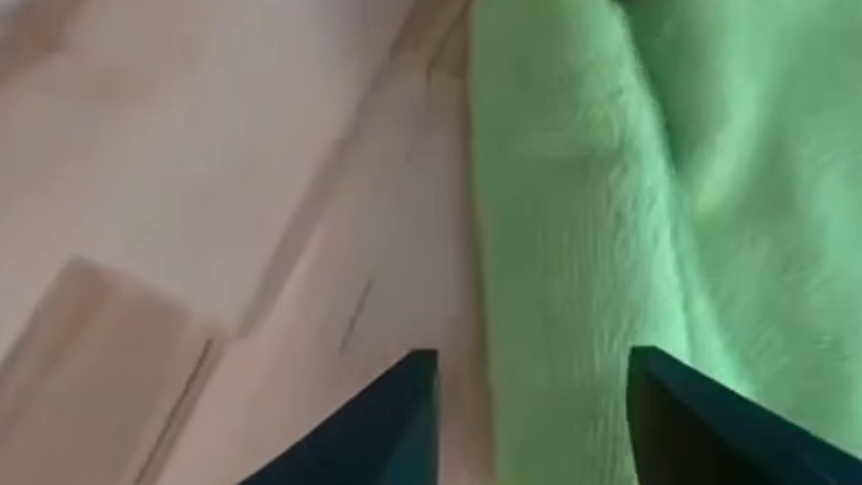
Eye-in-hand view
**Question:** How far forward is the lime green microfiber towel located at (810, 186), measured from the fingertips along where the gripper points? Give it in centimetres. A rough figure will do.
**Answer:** 8 centimetres

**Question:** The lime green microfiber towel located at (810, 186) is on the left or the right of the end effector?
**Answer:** Right

